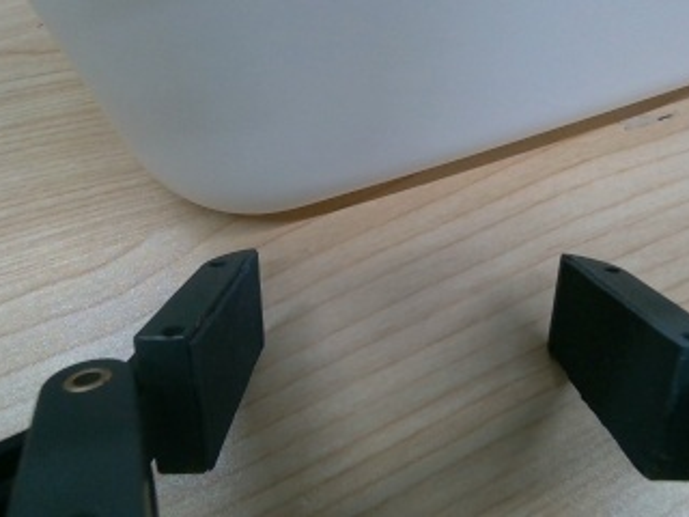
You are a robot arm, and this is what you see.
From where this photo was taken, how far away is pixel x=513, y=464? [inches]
That's 3.7in.

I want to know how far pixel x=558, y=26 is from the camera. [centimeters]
9.3cm or so.

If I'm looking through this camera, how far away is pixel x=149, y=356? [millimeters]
That's 65mm.

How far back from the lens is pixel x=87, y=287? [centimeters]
The depth is 11.5cm.

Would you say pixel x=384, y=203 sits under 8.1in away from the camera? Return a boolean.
True

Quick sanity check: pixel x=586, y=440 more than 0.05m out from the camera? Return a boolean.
True

